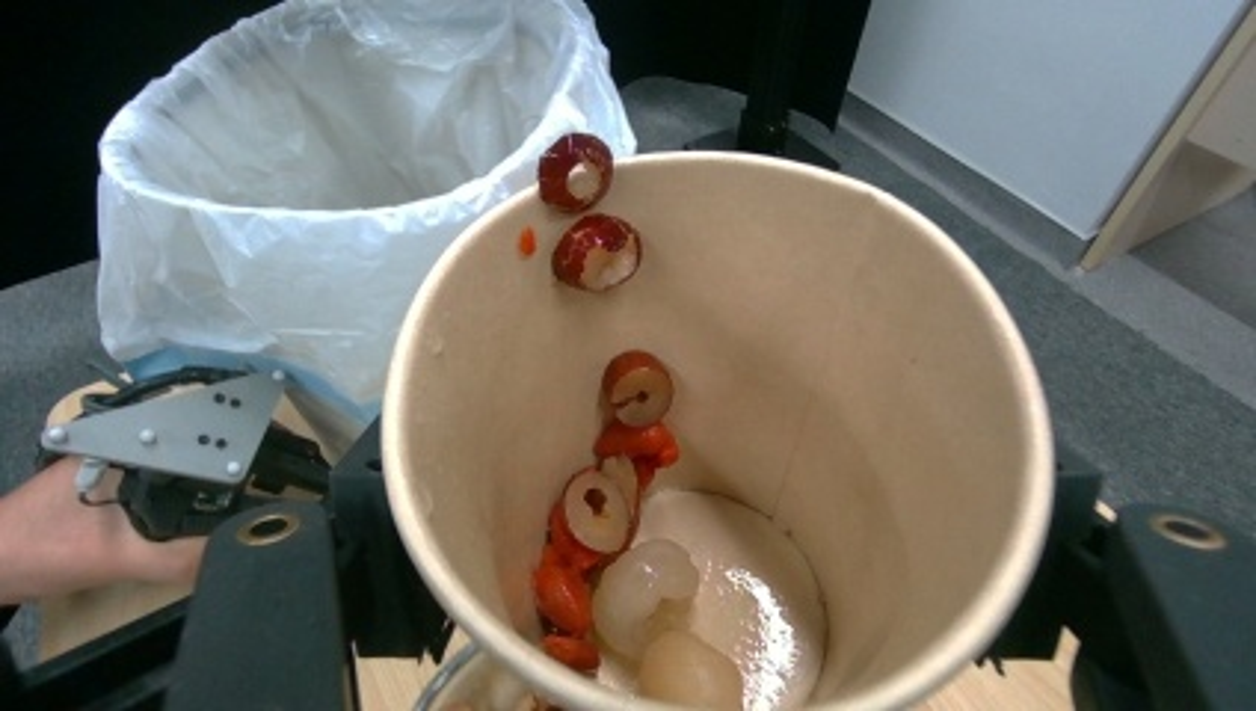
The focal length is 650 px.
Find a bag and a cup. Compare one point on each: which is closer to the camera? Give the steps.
Bag: pixel (306, 158), depth ≈ 37.4 cm
Cup: pixel (857, 416), depth ≈ 11.0 cm
Comparison: 11.0 < 37.4
Answer: cup
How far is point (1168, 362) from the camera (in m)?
1.23
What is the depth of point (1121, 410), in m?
1.17
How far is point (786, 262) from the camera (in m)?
0.11
